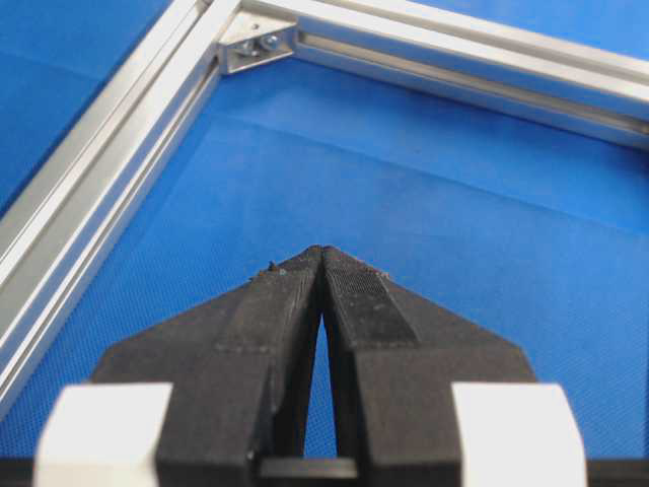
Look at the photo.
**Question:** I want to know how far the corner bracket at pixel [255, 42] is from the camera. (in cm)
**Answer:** around 29.5 centimetres

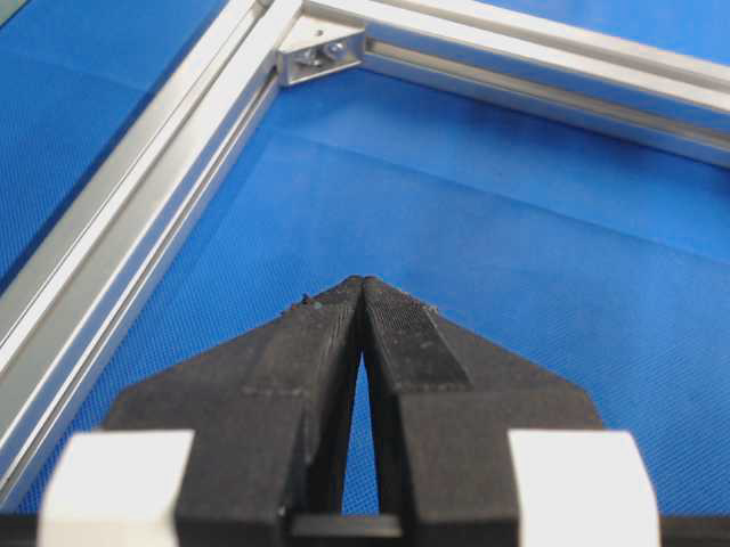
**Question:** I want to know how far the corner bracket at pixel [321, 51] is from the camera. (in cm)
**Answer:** around 30.0 centimetres

